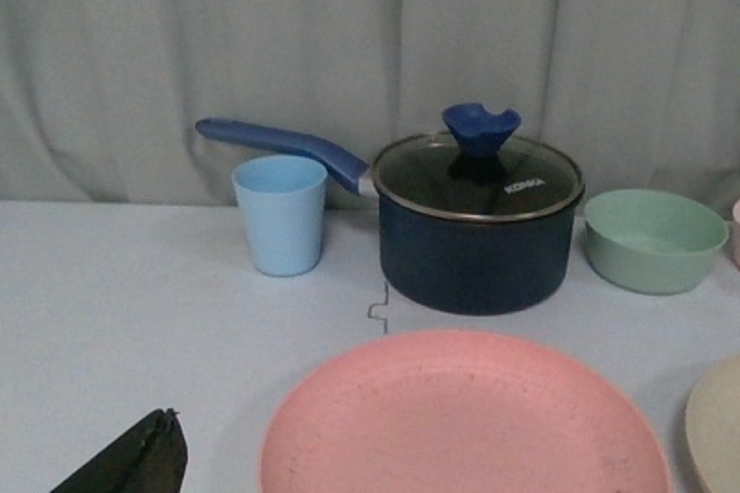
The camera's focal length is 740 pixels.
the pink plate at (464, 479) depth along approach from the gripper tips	9 in
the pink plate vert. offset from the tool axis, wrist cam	10 in down
